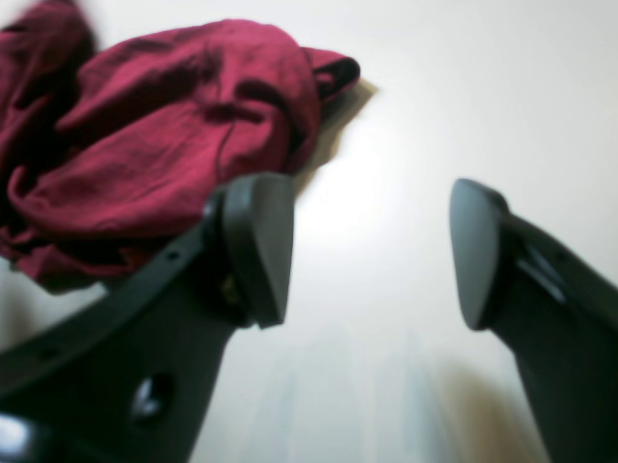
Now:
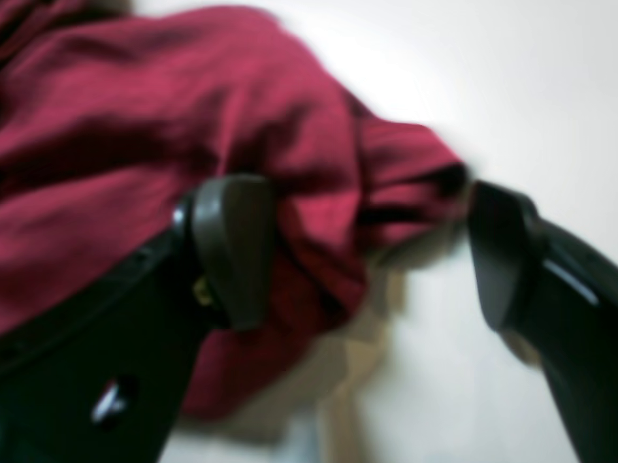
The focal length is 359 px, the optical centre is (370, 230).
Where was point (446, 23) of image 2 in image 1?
[331, 18]
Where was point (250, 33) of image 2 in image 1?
[224, 31]
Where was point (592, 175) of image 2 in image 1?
[409, 65]
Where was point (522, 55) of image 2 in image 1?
[370, 23]
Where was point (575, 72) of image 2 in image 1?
[395, 24]
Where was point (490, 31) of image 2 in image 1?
[353, 16]
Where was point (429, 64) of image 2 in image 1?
[324, 38]
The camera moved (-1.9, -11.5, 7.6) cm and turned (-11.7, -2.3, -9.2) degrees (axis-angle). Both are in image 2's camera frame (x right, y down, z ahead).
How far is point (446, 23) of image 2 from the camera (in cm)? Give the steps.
Match in image 1: (331, 18)
Lens distortion: small
Corrected for the turn = (331, 18) rotated by (11.7, 2.3, 9.2) degrees = (387, -99)
Parallax in y = -99 − 23 = -122 px
Pixels from centre = -99 − 230 = -329 px
Depth = (focal length × move down − pixels from centre × move ahead) ÷ parallax = (359 × (-11.5) − (-329) × 7.6) ÷ (-122) = (-4128.5 − (-2500.4)) ÷ (-122) = -1628.1 ÷ (-122) = 13.3 cm
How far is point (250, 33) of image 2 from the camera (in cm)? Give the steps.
Match in image 1: (224, 31)
Lens distortion: small
Corrected for the turn = (224, 31) rotated by (11.7, 2.3, 9.2) degrees = (263, -99)
Parallax in y = -99 − 33 = -132 px
Pixels from centre = -99 − 230 = -329 px
Depth = (focal length × move down − pixels from centre × move ahead) ÷ parallax = (359 × (-11.5) − (-329) × 7.6) ÷ (-132) = (-4128.5 − (-2500.4)) ÷ (-132) = -1628.1 ÷ (-132) = 12.3 cm
